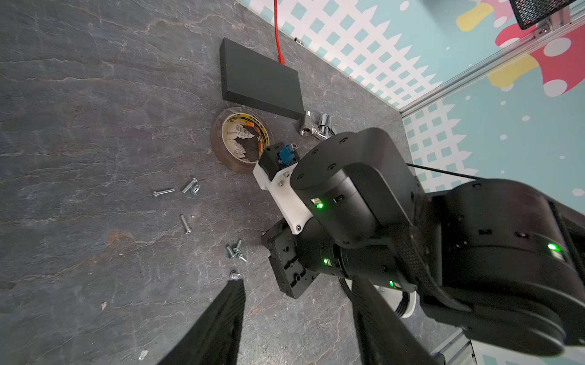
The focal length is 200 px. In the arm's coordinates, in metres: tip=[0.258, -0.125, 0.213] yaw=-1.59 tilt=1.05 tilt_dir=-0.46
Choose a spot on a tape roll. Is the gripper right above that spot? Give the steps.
Tape roll: at (242, 137)
Going straight down, the gripper lands at: (195, 283)
Gap right in the image ≈ 0.029 m
Gap up in the image ≈ 0.193 m
Image right, in the arm's axes = (cos(yaw), sin(yaw)) = (cos(-1.59), sin(-1.59)) = (-0.019, -1.000)
Image up, in the arm's axes = (-sin(yaw), cos(yaw)) = (1.000, -0.019)
Move = gap right · image right + gap up · image up = 0.029 · (-0.019, -1.000) + 0.193 · (1.000, -0.019) = (0.192, -0.033) m
Target = tip + move = (0.258, -0.125) + (0.192, -0.033) = (0.450, -0.158) m
Distance to move = √(0.192² + (-0.033)²) = 0.195 m
Lined up (within 0.02 m)? 0.195 ≥ 0.02, so no
